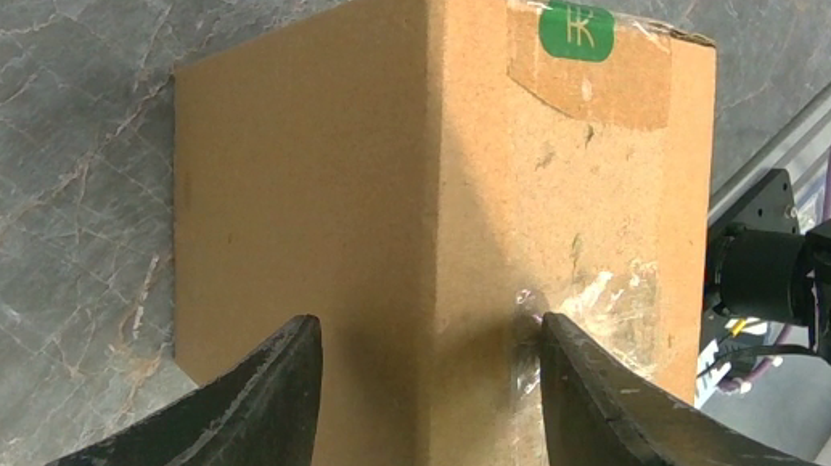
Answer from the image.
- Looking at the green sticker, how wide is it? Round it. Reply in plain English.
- I'd put it at 1 centimeter.
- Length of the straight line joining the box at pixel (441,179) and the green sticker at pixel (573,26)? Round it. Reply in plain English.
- About 5 centimeters, straight-line.
